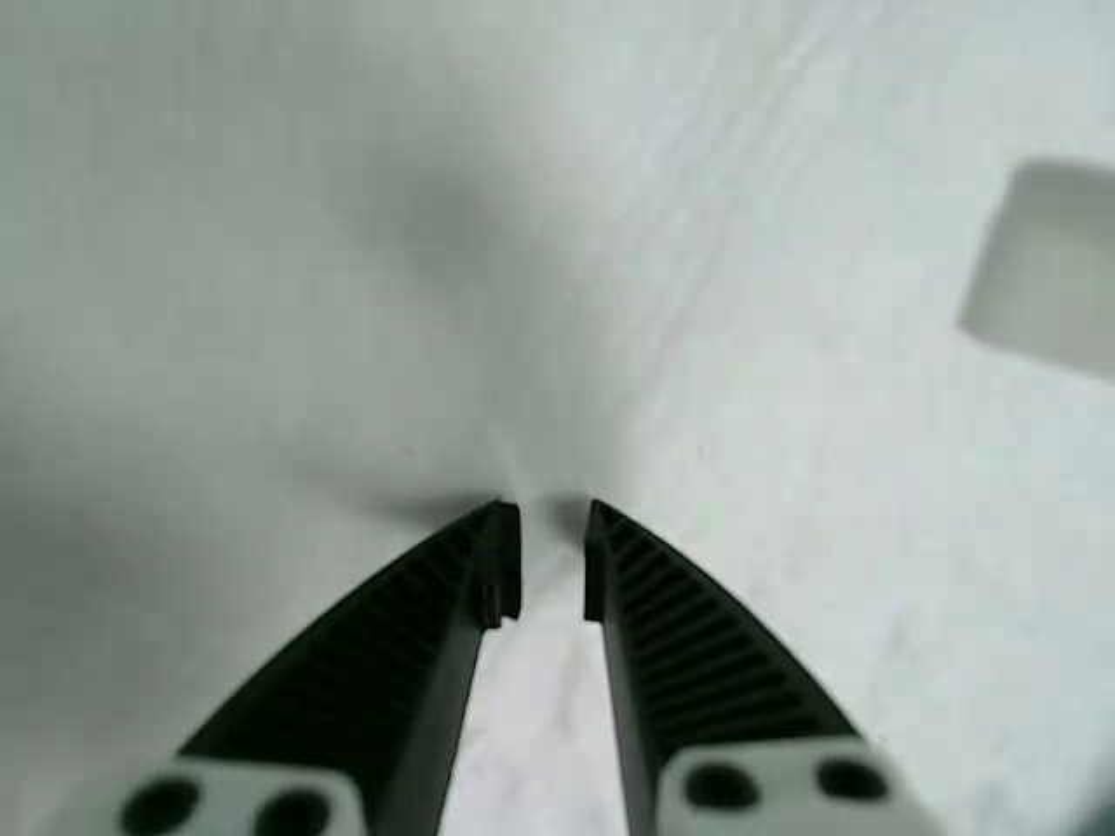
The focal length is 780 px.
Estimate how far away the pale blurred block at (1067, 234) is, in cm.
14.5
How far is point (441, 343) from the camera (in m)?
0.148
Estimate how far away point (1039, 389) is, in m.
0.161
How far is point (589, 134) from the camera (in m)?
0.139
